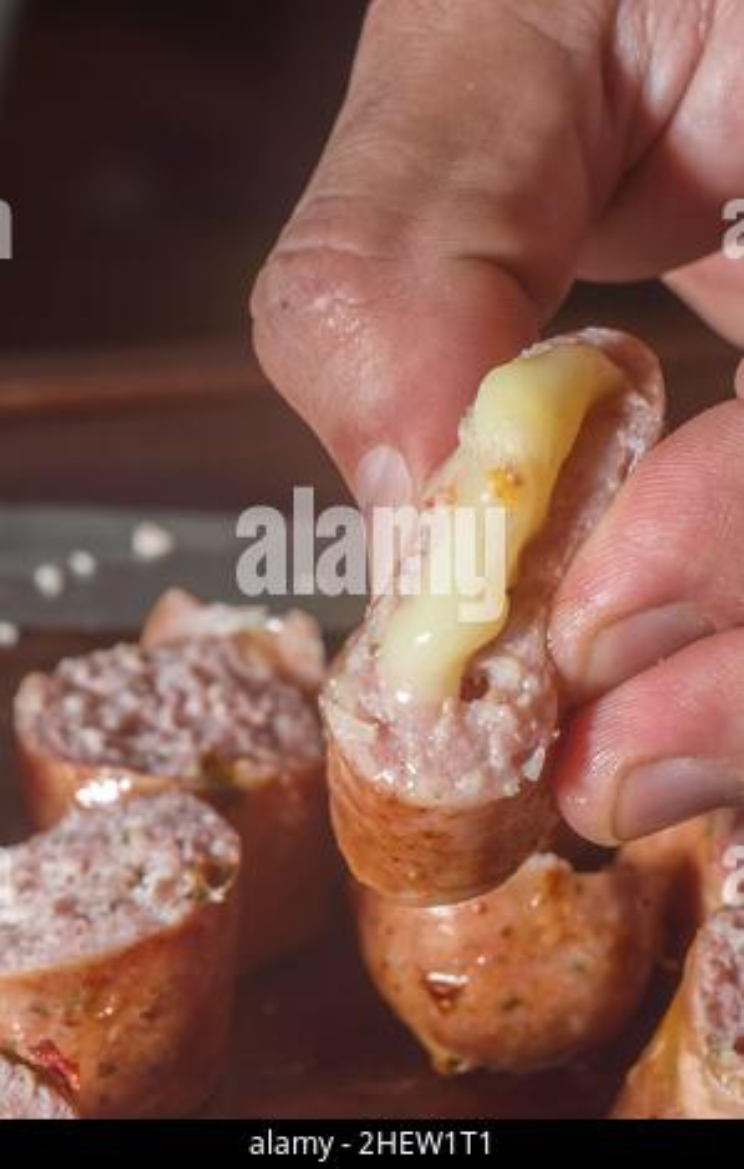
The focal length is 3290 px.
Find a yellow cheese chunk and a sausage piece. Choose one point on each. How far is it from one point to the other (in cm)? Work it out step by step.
Yellow cheese chunk: pixel (478, 486), depth ≈ 30.8 cm
Sausage piece: pixel (503, 707), depth ≈ 31.0 cm
Difference across the image ≈ 2.1 cm
Depth difference = 31.0 - 30.8 = 0.2 cm
Total distance = √(difference across the image² + depth difference²) = √(2.1² + 0.2²) = 2.1 cm
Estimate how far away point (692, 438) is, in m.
0.32
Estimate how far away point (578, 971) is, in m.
0.37
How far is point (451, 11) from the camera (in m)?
0.38
